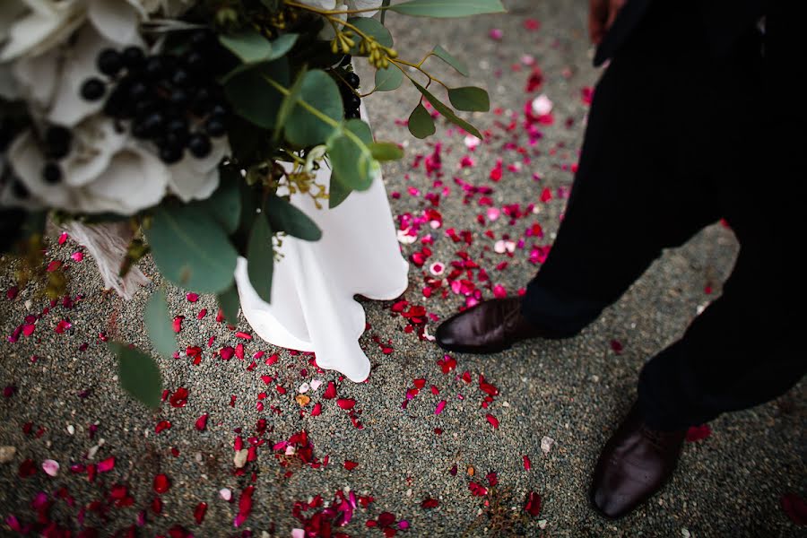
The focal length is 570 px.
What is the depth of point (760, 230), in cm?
63.9
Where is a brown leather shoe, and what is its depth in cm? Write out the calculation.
Location: (488, 327)
Opposite edges: (435, 335), (559, 335)
Size in pixels = 559 − 435 = 124 px
True size ≈ 23.4 cm
Depth = focal length × true size / size in pixels = 570 × 23.4 / 124 = 107.6 cm
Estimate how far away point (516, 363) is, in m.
1.095
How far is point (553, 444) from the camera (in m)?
1.015
